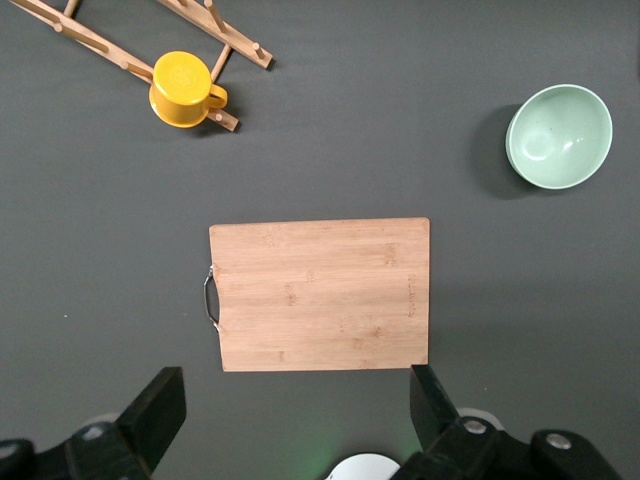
**Question:** Does the wooden cutting board at pixel [318, 295] have a width larger than 100 millimetres?
Options: No | Yes
**Answer:** Yes

**Question:** Along the viewing direction, how far away is the wooden cutting board at pixel [318, 295]?
Options: 599 millimetres | 925 millimetres | 252 millimetres | 388 millimetres
**Answer:** 599 millimetres

